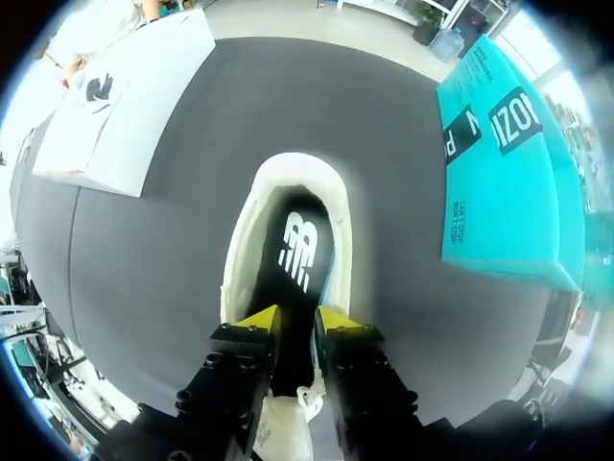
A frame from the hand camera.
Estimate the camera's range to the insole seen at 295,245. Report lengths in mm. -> Roughly 151 millimetres.
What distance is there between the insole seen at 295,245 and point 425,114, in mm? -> Approximately 260 millimetres.
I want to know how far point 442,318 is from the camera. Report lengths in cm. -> Estimated at 19.6 centimetres.
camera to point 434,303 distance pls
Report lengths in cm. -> Roughly 19.7 centimetres.
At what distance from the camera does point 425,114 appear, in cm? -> Its depth is about 21.1 centimetres.
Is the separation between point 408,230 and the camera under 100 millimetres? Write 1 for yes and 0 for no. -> 0
